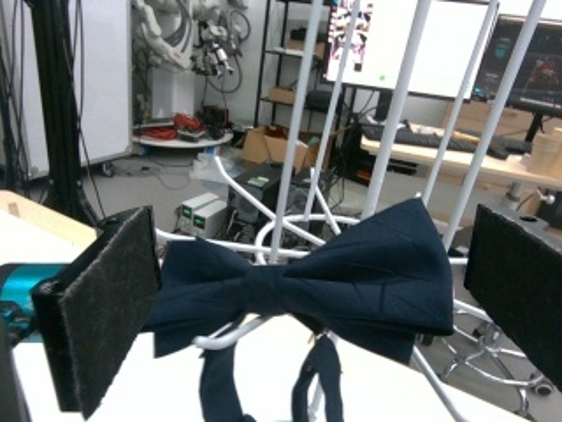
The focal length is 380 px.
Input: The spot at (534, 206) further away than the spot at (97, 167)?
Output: no
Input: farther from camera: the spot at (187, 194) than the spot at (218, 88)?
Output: no
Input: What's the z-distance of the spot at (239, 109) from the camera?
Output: about 3.5 m
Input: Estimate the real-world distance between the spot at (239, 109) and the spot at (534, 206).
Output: about 2.4 m
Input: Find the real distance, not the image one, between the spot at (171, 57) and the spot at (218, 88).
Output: about 0.8 m
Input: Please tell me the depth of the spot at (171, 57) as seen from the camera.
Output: about 2.7 m
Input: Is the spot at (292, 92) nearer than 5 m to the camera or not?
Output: yes
